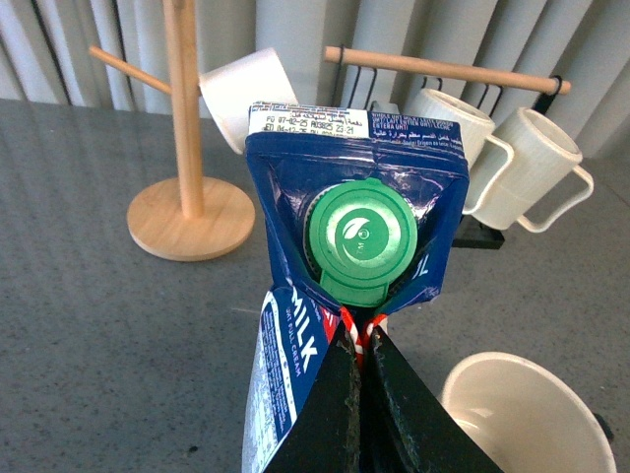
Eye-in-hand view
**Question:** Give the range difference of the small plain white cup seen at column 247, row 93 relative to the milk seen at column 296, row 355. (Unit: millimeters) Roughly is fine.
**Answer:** by 206 mm

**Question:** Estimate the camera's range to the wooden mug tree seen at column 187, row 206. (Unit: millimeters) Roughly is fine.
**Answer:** The camera is 398 mm from the wooden mug tree seen at column 187, row 206.

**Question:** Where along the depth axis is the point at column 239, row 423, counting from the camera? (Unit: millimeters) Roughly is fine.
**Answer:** 273 mm or so.

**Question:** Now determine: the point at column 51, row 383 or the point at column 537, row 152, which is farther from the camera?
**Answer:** The point at column 537, row 152.

